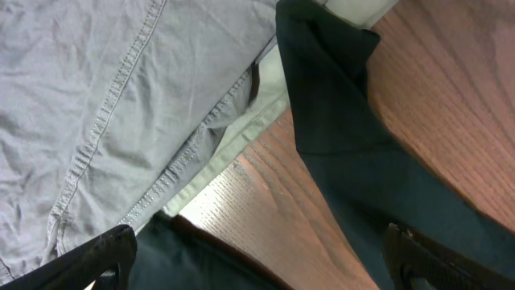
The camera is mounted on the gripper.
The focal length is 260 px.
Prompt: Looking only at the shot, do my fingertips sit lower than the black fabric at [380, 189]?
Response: Yes.

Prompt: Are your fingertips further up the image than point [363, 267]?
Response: Yes.

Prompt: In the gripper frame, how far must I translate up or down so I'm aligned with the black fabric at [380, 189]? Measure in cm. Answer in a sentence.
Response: Move 7.4 cm down.

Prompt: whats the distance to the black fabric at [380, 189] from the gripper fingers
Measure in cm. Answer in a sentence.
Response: It's 19.0 cm.

